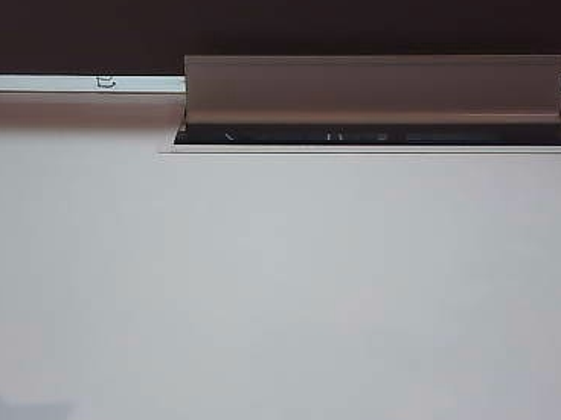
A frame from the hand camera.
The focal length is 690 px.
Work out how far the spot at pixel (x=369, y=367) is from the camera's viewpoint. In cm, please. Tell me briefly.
Maybe 35 cm.
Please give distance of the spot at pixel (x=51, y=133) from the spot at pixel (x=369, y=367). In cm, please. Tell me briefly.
I'd say 41 cm.
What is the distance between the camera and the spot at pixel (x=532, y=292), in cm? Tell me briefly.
Approximately 41 cm.
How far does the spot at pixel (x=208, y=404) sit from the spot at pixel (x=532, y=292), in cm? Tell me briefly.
Close to 21 cm.
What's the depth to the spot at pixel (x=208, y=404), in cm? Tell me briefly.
The camera is 33 cm from the spot at pixel (x=208, y=404).
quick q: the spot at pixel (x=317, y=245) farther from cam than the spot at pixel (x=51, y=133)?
nope
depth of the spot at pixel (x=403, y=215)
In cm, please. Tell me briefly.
That's 50 cm.
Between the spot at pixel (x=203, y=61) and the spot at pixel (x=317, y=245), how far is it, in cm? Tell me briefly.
29 cm or so.
